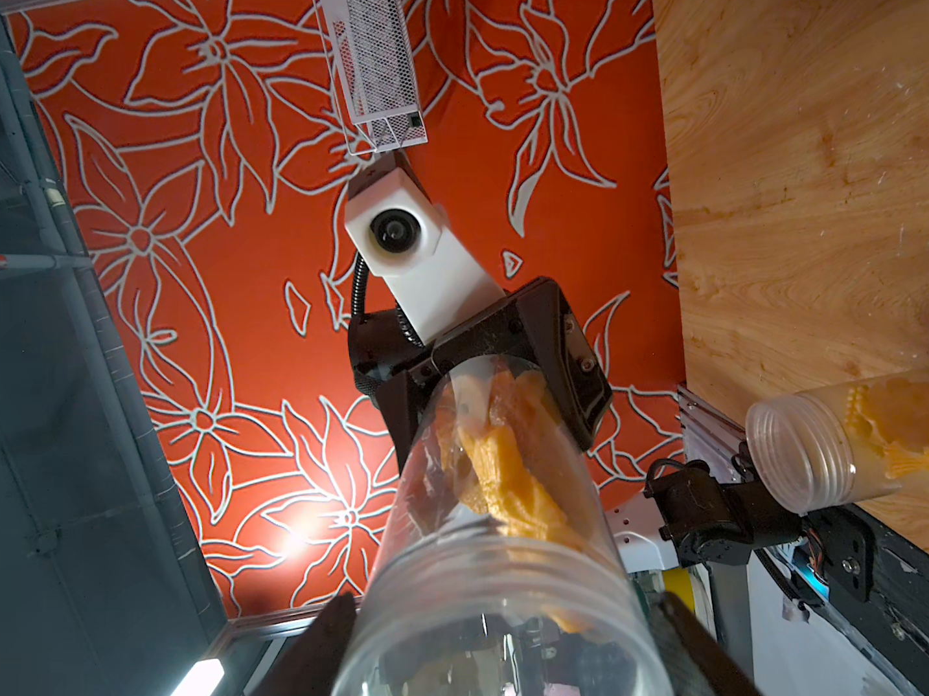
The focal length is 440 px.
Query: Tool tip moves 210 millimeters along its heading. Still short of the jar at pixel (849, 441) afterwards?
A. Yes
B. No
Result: B.
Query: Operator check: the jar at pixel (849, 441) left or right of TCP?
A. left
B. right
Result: B.
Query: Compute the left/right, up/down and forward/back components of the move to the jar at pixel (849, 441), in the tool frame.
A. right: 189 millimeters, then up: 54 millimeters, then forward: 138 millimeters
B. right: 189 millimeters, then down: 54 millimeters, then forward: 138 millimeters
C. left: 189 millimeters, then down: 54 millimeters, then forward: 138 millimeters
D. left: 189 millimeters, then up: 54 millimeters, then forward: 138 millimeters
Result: B.
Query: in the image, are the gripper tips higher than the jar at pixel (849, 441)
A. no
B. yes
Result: A.
